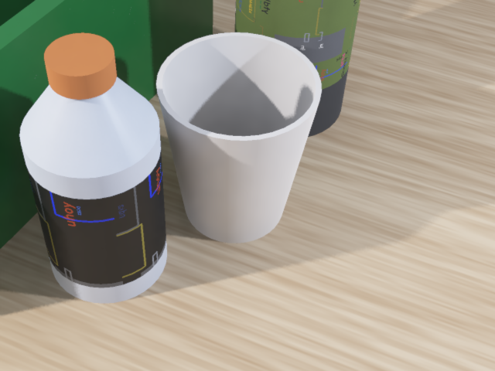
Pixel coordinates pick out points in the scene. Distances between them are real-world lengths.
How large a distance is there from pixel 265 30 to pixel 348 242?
0.439 ft

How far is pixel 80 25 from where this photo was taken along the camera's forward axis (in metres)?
0.425

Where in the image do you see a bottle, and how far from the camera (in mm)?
(96,174), 347 mm

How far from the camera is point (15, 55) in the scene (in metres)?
0.386

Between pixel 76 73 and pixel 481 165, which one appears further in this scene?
pixel 481 165

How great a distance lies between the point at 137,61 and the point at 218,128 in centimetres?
7.7

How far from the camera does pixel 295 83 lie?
428mm

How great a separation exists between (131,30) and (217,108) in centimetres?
7.6

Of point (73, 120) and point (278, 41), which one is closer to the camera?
point (73, 120)

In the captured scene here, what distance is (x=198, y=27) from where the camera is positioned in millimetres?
555

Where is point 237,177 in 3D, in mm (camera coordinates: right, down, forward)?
(-5, -4, 398)

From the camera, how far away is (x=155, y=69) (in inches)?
20.56

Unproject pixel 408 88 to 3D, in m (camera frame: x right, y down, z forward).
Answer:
(0.115, -0.069, 0.553)

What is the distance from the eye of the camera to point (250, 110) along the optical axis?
458 mm

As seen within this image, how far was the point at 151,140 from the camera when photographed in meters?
0.362

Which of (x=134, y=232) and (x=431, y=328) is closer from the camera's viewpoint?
(x=134, y=232)

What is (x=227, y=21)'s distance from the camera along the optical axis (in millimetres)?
598

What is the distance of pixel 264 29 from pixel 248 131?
6.1cm
